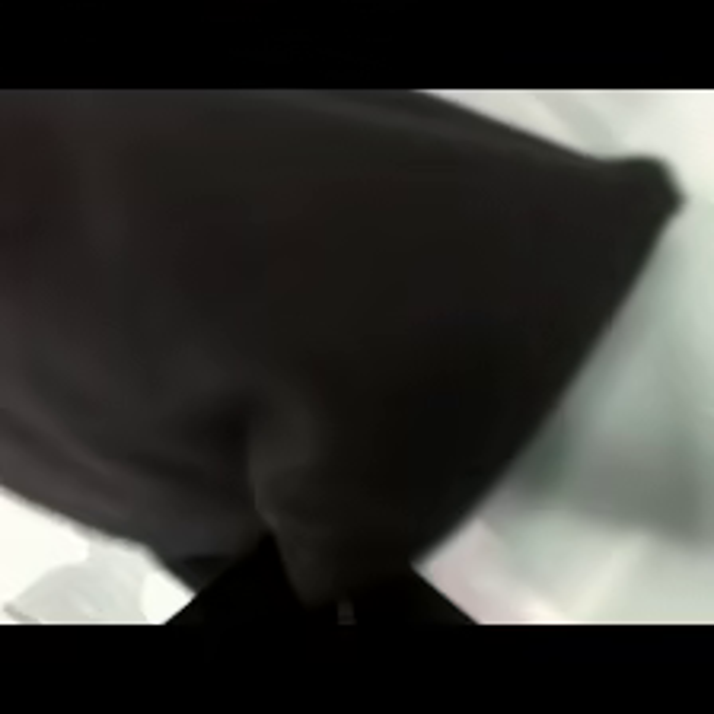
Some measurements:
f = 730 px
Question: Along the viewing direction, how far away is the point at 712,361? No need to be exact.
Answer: 0.12 m

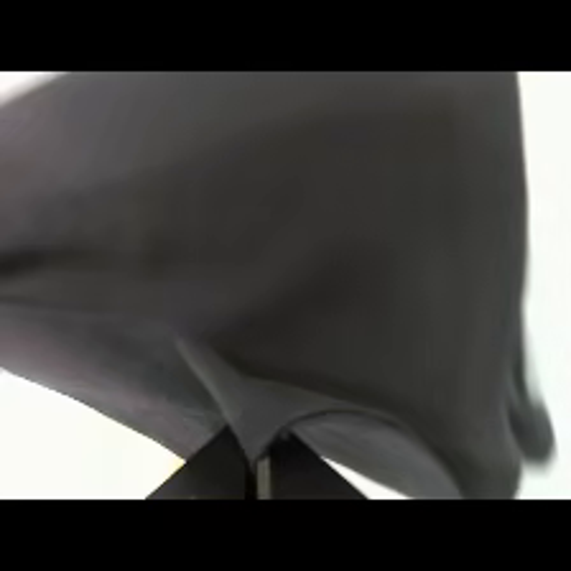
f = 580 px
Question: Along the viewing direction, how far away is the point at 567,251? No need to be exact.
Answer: 0.18 m

